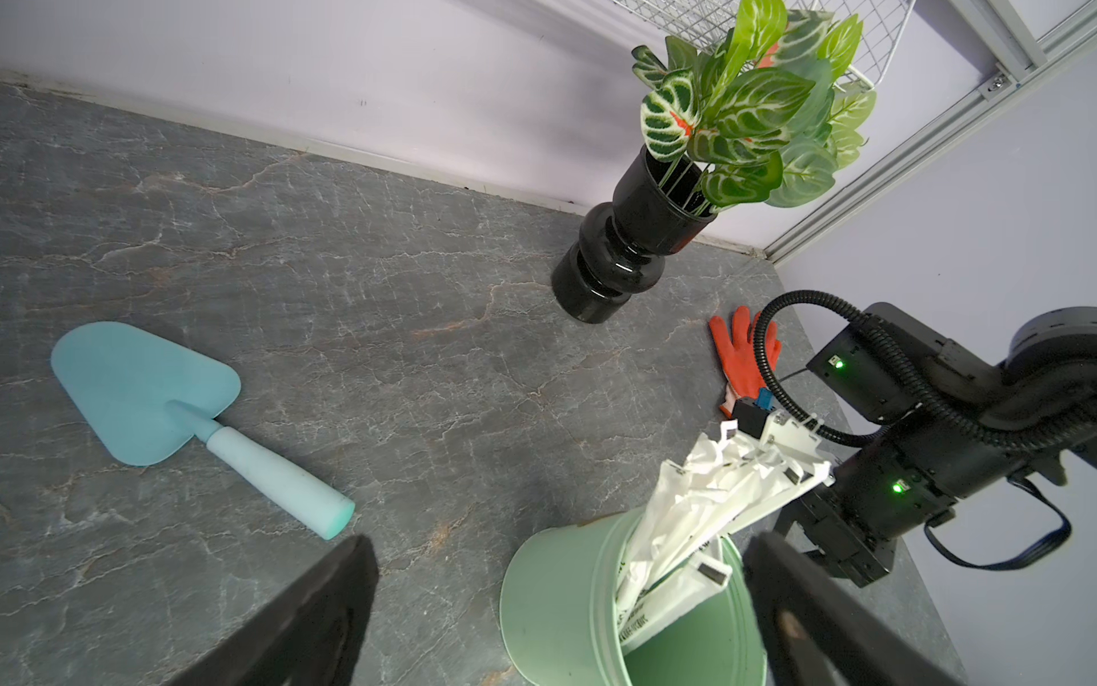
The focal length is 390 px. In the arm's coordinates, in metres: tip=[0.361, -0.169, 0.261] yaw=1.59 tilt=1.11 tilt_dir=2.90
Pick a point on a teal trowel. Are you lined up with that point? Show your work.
Teal trowel: at (150, 391)
Spot straight below the gripper: (398, 588)
Error right in the image ≈ -0.181 m
Error up in the image ≈ 0.102 m
Image right, in the arm's axes = (cos(yaw), sin(yaw)) = (cos(1.59), sin(1.59)) = (-0.019, 1.000)
Image up, in the arm's axes = (-sin(yaw), cos(yaw)) = (-1.000, -0.019)
Move = error right · image right + error up · image up = -0.181 · (-0.019, 1.000) + 0.102 · (-1.000, -0.019) = (-0.099, -0.183) m
Target = tip + move = (0.361, -0.169) + (-0.099, -0.183) = (0.262, -0.352) m
Length of the move = √((-0.099)² + (-0.183)²) = 0.208 m
Lined up (within 0.02 m)? 0.208 ≥ 0.02, so no
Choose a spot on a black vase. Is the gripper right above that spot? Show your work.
Black vase: at (634, 230)
Spot straight below the gripper: (398, 588)
Error right in the image ≈ 0.129 m
Error up in the image ≈ 0.261 m
Image right, in the arm's axes = (cos(yaw), sin(yaw)) = (cos(1.59), sin(1.59)) = (-0.019, 1.000)
Image up, in the arm's axes = (-sin(yaw), cos(yaw)) = (-1.000, -0.019)
Move = error right · image right + error up · image up = 0.129 · (-0.019, 1.000) + 0.261 · (-1.000, -0.019) = (-0.263, 0.124) m
Target = tip + move = (0.361, -0.169) + (-0.263, 0.124) = (0.098, -0.045) m
Length of the move = √((-0.263)² + 0.124²) = 0.291 m
Lined up (within 0.02 m)? 0.291 ≥ 0.02, so no
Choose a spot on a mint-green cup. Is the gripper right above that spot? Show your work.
Mint-green cup: at (557, 608)
Spot straight below the gripper: (398, 588)
Error right in the image ≈ 0.077 m
Error up in the image ≈ -0.010 m
Image right, in the arm's axes = (cos(yaw), sin(yaw)) = (cos(1.59), sin(1.59)) = (-0.019, 1.000)
Image up, in the arm's axes = (-sin(yaw), cos(yaw)) = (-1.000, -0.019)
Move = error right · image right + error up · image up = 0.077 · (-0.019, 1.000) + (-0.010) · (-1.000, -0.019) = (0.009, 0.077) m
Target = tip + move = (0.361, -0.169) + (0.009, 0.077) = (0.370, -0.092) m
Length of the move = √(0.009² + 0.077²) = 0.078 m
Lined up (within 0.02 m)? 0.078 ≥ 0.02, so no
